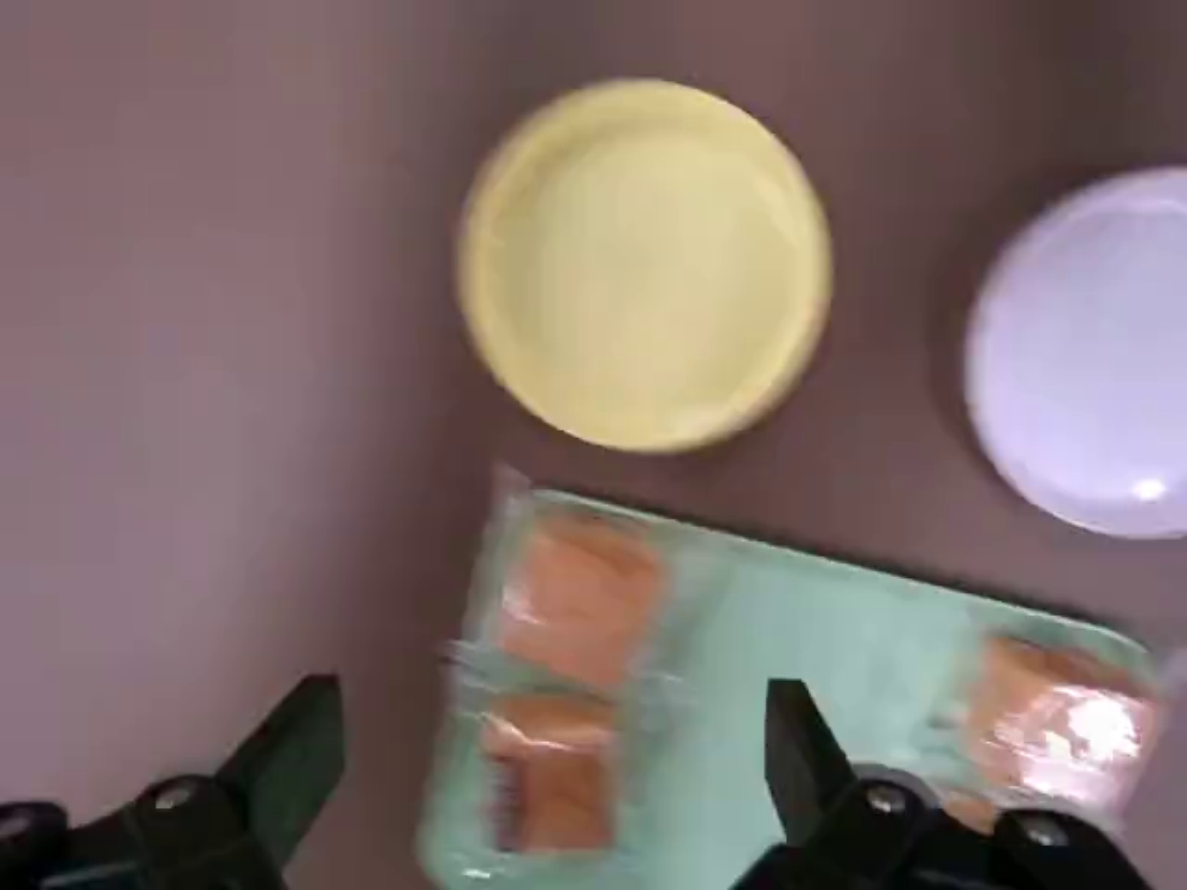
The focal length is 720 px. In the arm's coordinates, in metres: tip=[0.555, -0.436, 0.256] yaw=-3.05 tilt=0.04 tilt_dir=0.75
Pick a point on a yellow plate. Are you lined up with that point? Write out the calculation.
Yellow plate: at (640, 260)
Where the gripper would land: (604, 476)
Gap right in the picture ≈ 0.021 m
Gap up in the picture ≈ 0.118 m
Picture right, in the arm's axes = (cos(yaw), sin(yaw)) = (cos(-3.05), sin(-3.05)) = (-0.996, -0.091)
Picture up, in the arm's axes = (-sin(yaw), cos(yaw)) = (0.091, -0.996)
Move = gap right × picture right + gap up × picture up = 0.021 × (-0.996, -0.091) + 0.118 × (0.091, -0.996) = (-0.010, -0.119) m
New position = tip + move = (0.555, -0.436) + (-0.010, -0.119) = (0.545, -0.555) m
Distance to move = √((-0.010)² + (-0.119)²) = 0.119 m
Lined up (within 0.02 m)? 0.119 ≥ 0.02, so no
